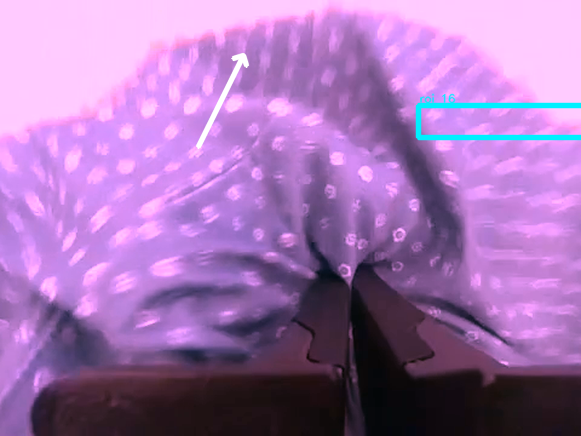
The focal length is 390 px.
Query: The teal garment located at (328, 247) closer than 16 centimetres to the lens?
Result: Yep
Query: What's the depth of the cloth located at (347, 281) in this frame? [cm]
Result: 9.4
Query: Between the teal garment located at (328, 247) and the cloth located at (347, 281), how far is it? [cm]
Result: 1.3
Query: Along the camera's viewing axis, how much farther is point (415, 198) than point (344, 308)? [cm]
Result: 3.5
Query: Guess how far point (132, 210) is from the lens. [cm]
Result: 11.4
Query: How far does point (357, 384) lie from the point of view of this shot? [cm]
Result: 9.2
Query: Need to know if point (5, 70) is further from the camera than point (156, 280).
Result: Yep
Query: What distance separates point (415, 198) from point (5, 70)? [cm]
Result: 14.9
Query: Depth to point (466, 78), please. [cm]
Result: 12.4
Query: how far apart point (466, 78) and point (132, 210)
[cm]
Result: 11.1
